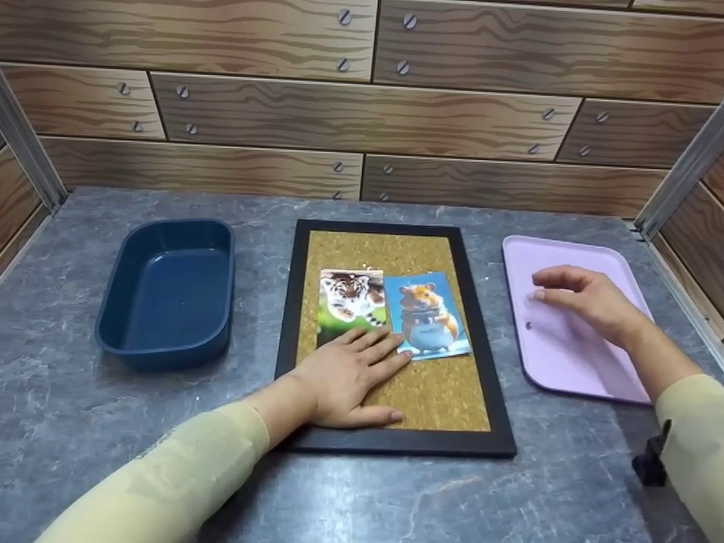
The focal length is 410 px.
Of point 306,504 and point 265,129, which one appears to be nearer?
point 306,504

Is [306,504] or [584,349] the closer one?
[306,504]

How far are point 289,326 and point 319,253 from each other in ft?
0.512

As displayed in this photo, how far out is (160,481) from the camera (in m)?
0.322

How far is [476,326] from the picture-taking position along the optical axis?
2.029 ft

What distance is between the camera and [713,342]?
69.0cm

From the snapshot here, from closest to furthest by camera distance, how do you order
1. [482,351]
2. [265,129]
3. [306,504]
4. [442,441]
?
[306,504]
[442,441]
[482,351]
[265,129]

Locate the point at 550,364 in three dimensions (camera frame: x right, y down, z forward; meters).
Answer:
(0.272, 0.134, 0.602)

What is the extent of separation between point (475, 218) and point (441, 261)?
0.539ft

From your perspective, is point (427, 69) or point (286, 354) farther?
point (427, 69)

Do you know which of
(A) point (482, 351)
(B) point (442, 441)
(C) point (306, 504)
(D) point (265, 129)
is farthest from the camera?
(D) point (265, 129)

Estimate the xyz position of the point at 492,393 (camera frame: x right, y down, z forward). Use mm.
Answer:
(172, 160, 548)

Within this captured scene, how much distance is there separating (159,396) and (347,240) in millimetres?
375

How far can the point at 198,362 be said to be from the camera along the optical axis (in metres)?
0.560

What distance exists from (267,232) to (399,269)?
0.818ft

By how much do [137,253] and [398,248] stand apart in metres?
0.418

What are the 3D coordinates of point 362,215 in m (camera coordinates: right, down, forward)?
(0.000, -0.107, 0.785)

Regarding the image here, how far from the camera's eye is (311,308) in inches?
24.24

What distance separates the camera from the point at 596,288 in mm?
572

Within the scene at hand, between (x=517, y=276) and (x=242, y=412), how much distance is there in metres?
0.499

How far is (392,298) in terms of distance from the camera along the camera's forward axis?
0.644m

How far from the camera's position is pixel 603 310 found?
1.788 feet

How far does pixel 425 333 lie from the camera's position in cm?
60.7
